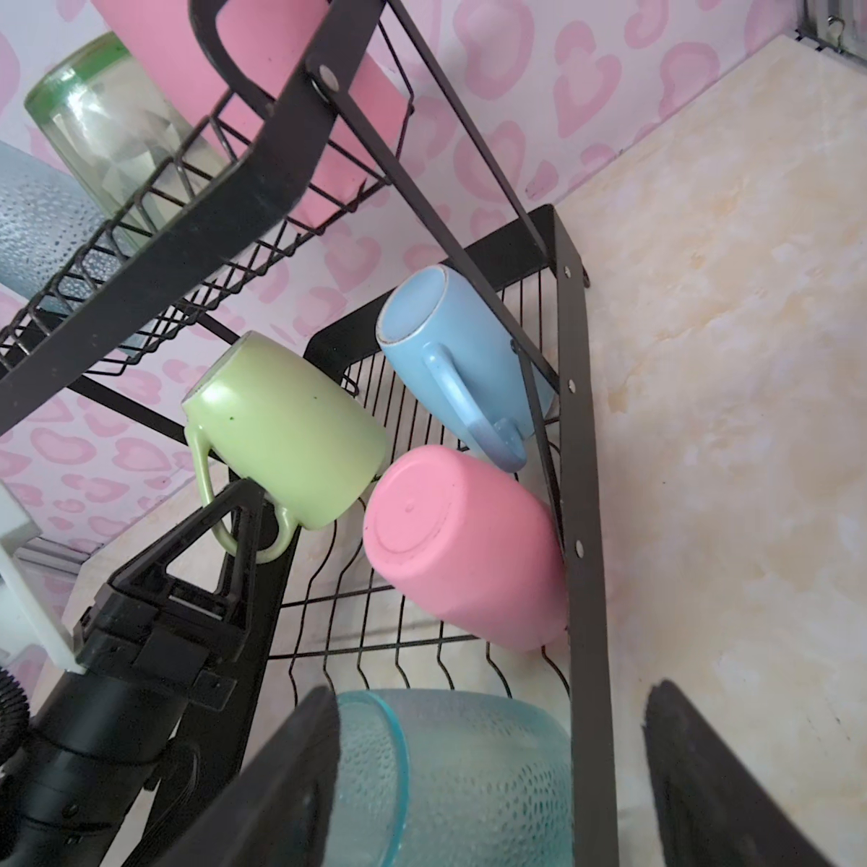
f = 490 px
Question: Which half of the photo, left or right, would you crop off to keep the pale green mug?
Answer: right

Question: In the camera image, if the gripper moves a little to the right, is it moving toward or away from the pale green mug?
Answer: away from

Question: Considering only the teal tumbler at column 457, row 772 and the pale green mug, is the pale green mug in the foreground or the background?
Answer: the background

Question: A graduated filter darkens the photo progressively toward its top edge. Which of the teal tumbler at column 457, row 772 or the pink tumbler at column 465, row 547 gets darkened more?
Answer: the pink tumbler

